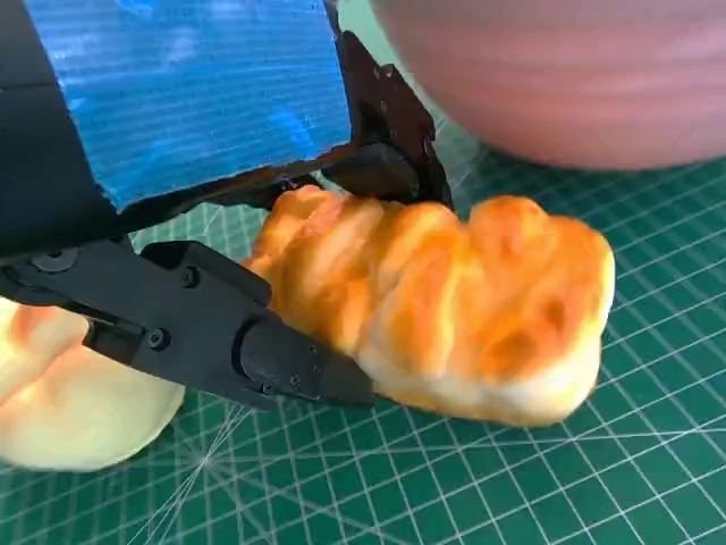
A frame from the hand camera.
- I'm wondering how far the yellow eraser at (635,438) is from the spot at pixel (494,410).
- The camera can't see the yellow eraser from here.
- Where in the image do you see any bread, and how far from the camera (in cm)?
- (454,308), 12.1 centimetres
